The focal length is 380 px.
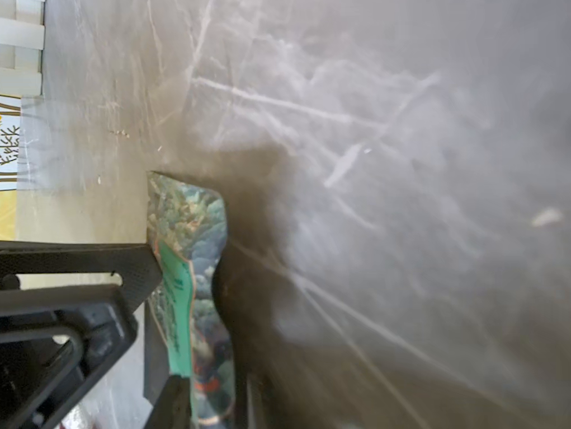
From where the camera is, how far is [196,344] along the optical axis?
107mm

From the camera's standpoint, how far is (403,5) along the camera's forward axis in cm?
7.4

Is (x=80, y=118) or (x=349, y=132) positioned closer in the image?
(x=349, y=132)

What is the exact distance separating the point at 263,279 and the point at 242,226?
1.5 centimetres

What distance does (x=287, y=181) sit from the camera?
0.096 m

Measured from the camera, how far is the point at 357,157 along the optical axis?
0.271ft

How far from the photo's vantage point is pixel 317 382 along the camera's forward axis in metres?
0.095

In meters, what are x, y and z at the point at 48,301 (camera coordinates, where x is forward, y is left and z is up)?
(0.098, 0.067, -0.023)

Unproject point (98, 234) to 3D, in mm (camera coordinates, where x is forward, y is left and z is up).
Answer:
(198, 105, -11)

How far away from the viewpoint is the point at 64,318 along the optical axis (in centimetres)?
10.2

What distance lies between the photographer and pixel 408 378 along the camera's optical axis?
0.080 metres

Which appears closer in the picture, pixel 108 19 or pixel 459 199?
pixel 459 199

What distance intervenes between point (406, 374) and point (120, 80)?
6.37 inches

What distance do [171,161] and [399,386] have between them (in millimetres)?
98

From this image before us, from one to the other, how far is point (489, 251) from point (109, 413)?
0.203 metres

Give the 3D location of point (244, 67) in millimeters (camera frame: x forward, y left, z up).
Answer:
(105, 12, 39)

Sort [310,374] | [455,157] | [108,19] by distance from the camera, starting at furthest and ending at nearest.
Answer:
[108,19] → [310,374] → [455,157]

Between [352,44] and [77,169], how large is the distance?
206 millimetres

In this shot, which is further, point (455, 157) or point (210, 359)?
point (210, 359)

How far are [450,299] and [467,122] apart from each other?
0.092 ft

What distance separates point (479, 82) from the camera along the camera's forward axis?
67 millimetres

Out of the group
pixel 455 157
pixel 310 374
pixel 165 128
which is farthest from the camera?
pixel 165 128

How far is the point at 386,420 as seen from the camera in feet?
0.275
